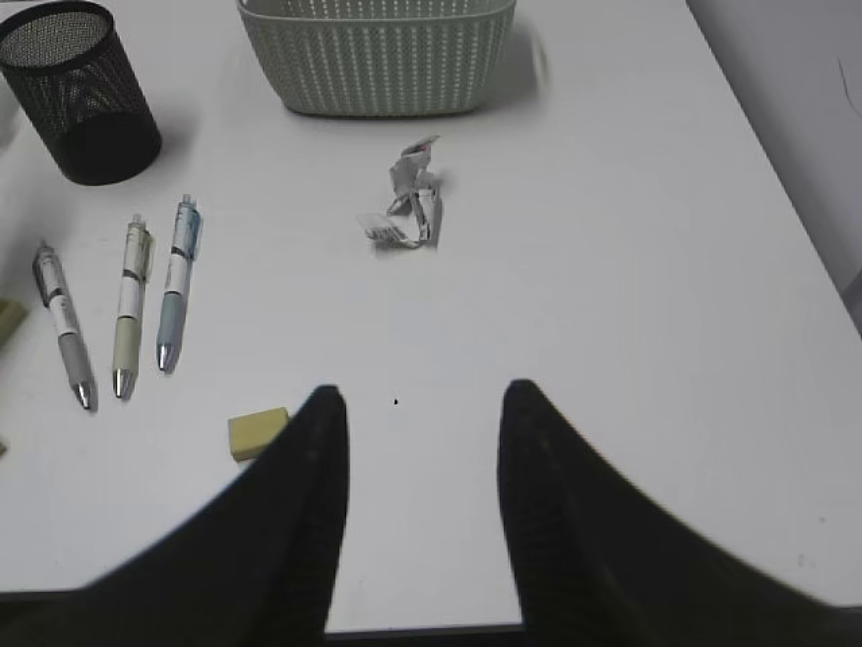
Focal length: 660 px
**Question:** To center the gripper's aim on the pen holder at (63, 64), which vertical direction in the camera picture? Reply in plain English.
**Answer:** Looks like up.

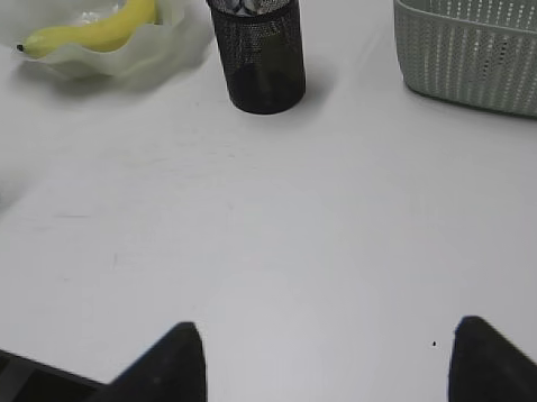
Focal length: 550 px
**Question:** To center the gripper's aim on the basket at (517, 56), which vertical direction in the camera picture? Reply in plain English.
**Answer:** Looks like up.

